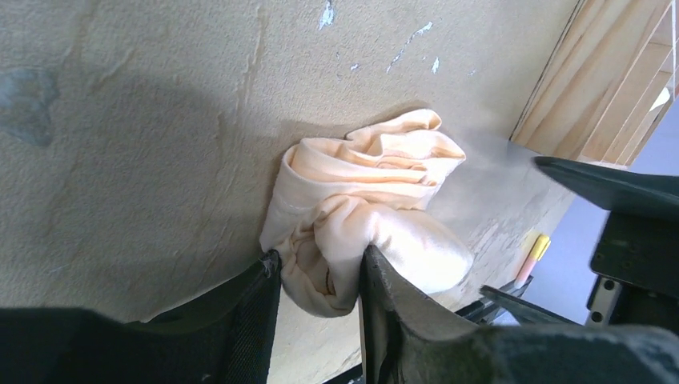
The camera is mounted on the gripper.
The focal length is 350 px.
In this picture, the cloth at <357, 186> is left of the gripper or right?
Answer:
Right, judging by the image.
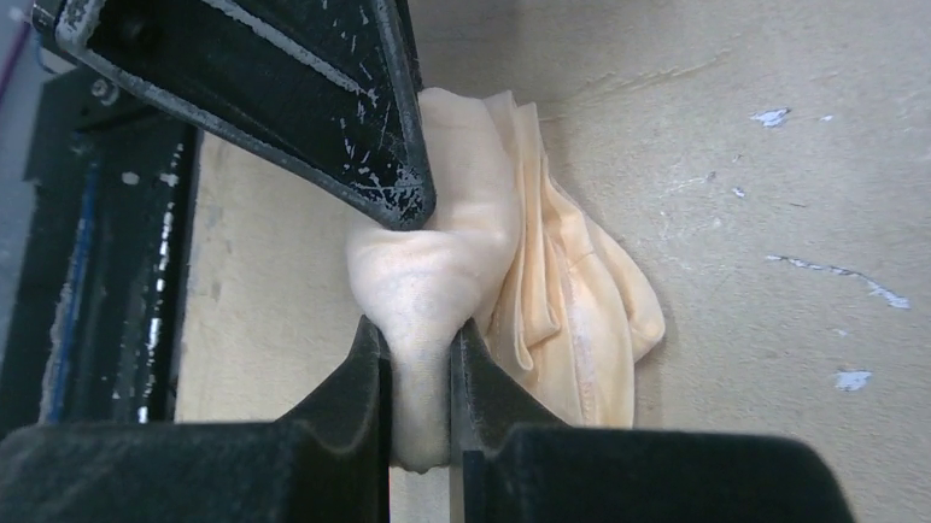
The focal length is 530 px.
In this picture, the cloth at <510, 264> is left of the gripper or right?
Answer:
Right, judging by the image.
